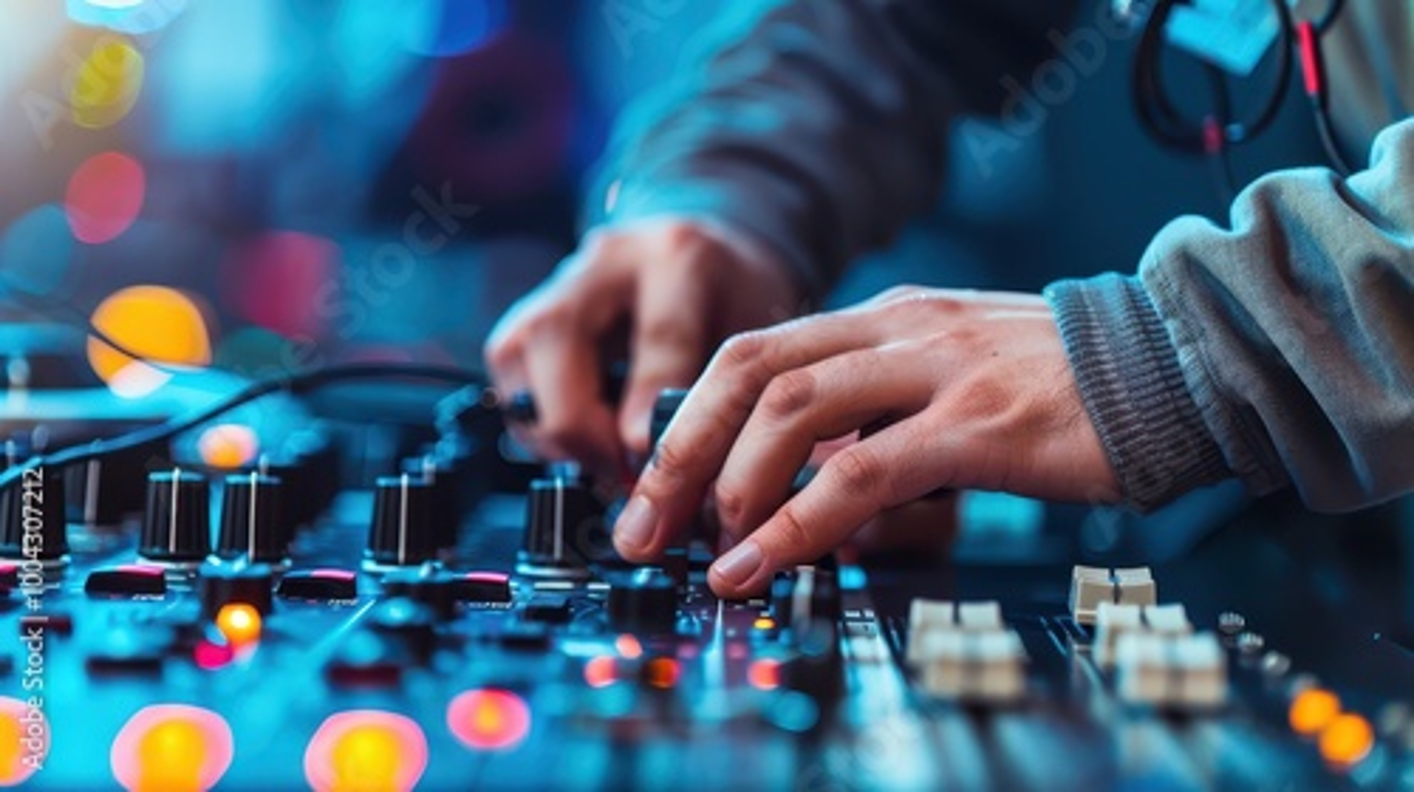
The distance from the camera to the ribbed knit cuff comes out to 81.0 cm.
